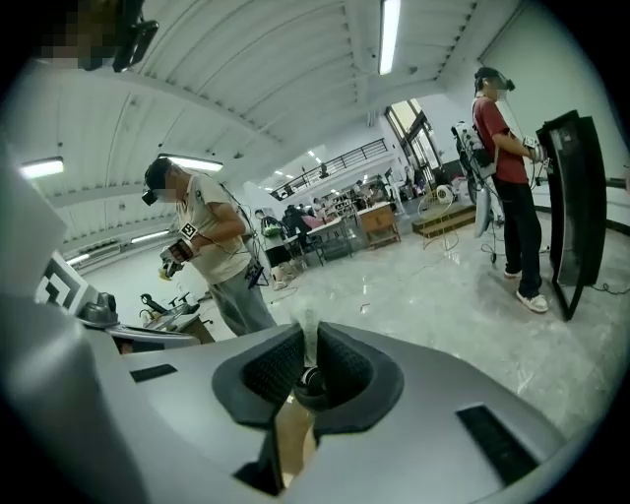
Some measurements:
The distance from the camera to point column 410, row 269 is 147 cm.
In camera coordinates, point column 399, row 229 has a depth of 265 cm.
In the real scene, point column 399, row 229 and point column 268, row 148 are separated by 305 cm, point to point.
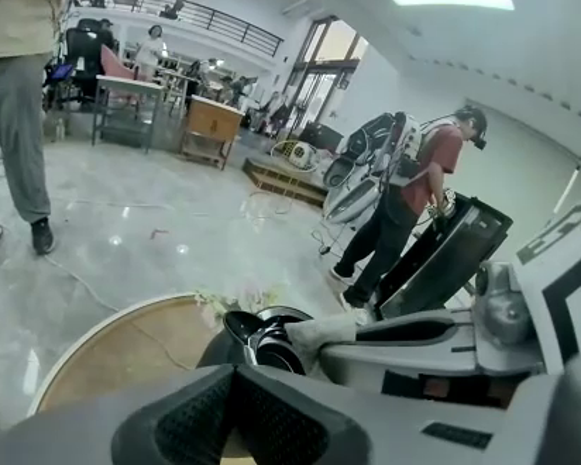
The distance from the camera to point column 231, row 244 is 131 cm.
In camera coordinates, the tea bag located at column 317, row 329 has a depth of 14 cm.
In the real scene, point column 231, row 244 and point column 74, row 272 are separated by 89 cm, point to point.
